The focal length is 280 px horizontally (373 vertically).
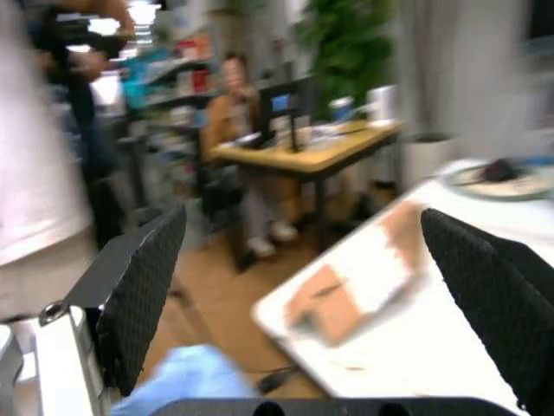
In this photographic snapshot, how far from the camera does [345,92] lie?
2.447 meters

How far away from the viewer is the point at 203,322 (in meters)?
1.769

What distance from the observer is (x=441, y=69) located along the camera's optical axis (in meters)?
2.303

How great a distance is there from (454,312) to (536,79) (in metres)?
2.240

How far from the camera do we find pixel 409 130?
8.806ft

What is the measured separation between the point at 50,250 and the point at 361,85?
94.09 inches

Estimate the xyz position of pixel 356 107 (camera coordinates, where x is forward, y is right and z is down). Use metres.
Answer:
(2.461, 0.707, -0.666)

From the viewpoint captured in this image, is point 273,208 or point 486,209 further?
point 273,208

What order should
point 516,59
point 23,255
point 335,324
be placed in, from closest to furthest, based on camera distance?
point 335,324, point 23,255, point 516,59

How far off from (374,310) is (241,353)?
1270mm

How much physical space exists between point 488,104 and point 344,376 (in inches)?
96.78

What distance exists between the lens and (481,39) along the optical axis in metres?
2.065

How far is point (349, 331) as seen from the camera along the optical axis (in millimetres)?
386

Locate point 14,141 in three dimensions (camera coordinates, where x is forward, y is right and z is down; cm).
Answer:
(58.2, -55.2, -10.4)

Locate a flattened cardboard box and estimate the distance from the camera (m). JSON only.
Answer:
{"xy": [347, 290], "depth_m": 0.400}

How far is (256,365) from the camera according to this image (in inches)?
56.84

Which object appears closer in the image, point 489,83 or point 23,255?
point 23,255

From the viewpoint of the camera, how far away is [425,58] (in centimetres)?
216.6
